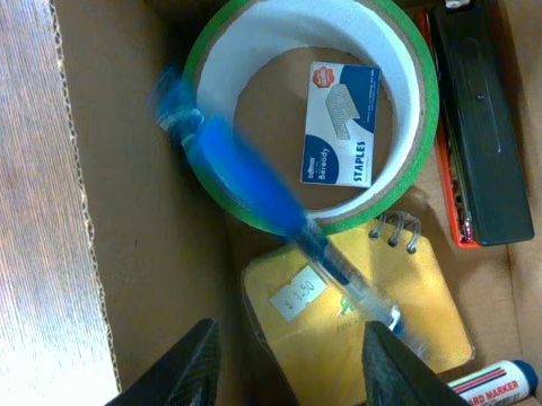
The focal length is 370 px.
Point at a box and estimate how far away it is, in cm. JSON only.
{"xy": [342, 107], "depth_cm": 15.8}
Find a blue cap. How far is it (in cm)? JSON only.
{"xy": [533, 381], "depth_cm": 16.0}
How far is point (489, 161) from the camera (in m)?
0.13
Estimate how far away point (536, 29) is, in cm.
12.0
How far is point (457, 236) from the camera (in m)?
0.16
